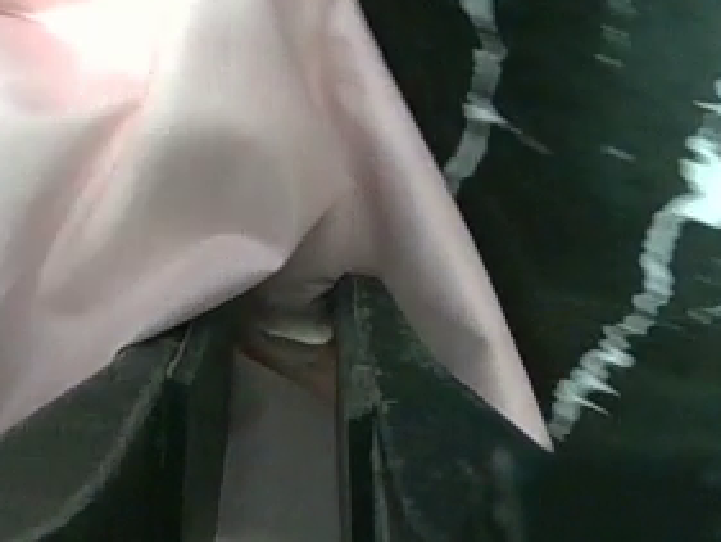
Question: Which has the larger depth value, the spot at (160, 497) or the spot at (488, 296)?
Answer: the spot at (488, 296)

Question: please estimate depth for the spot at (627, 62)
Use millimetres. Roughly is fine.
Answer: about 123 millimetres

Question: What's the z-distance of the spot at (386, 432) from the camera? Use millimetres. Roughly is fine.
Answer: about 92 millimetres

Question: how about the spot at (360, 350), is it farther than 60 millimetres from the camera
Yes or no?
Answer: yes

